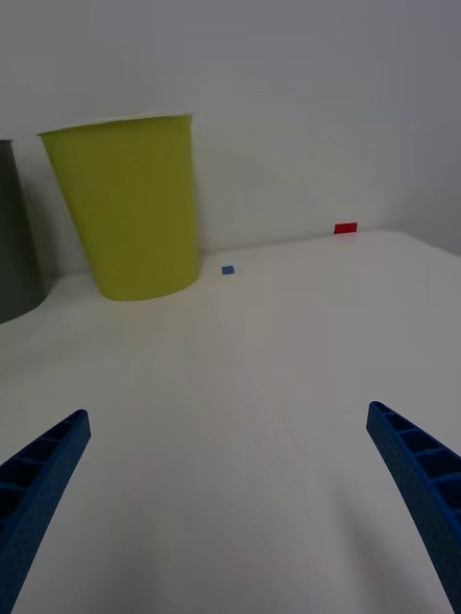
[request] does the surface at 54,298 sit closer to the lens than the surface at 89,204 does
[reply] No
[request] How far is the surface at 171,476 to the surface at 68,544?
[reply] Around 6.9 centimeters, point to point.
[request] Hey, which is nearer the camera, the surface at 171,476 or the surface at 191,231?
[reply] The surface at 171,476 is closer to the camera.
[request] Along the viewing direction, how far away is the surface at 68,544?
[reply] That's 21.6 centimeters.
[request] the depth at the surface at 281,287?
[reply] The camera is 51.4 centimeters from the surface at 281,287.
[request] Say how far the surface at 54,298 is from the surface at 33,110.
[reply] It's about 28.3 centimeters.
